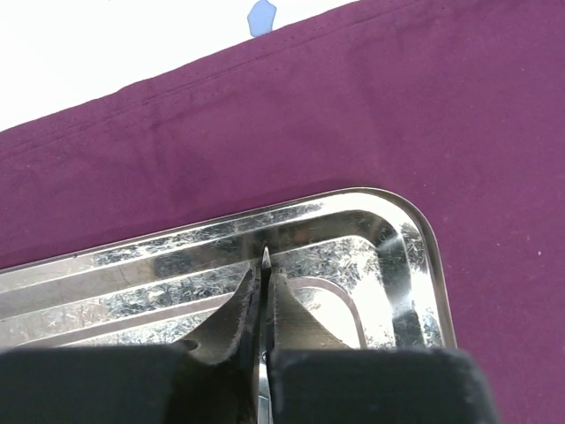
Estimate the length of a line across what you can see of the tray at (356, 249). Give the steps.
Real span: about 18.4 cm
Opposite edges: (15, 268), (440, 268)
Span in pixels = 440 - 15 = 425 px
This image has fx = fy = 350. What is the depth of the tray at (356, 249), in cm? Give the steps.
Distance from the camera = focal length * real span / span in pixels = 350 * 18.4 / 425 = 15.2 cm
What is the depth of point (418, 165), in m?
0.149
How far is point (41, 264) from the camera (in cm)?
14.5
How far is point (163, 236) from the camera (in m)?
0.146
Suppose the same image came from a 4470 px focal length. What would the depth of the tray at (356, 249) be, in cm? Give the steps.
Distance from the camera = focal length * real span / span in pixels = 4470 * 18.4 / 425 = 193.5 cm
